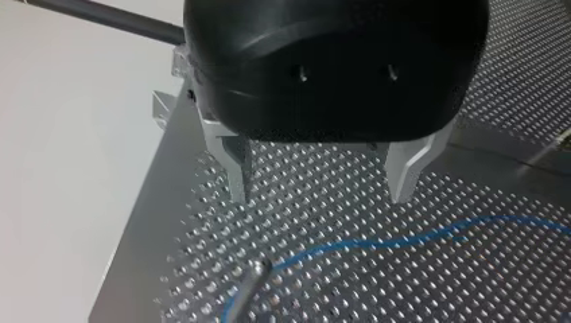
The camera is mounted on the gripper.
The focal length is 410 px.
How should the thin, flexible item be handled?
Grip it gently and avoid kinking it
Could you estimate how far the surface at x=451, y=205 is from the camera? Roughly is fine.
0.52 metres
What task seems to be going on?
Possibly picking up or routing a cable
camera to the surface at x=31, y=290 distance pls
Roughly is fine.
0.35 metres
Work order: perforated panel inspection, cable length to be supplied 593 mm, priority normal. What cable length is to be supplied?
The cable length to be supplied is 593 mm.
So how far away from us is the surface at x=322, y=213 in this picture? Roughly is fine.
0.46 metres
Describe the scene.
A black gripper with two grey fingers hangs over a metallic surface covered in a regular pattern of small shiny dots. A thin blue cable curves across the surface, and a grey rod-like object with a rounded tip pokes in from the bottom. A plain pale area fills the left side.
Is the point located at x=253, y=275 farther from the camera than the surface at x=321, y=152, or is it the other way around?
the surface at x=321, y=152
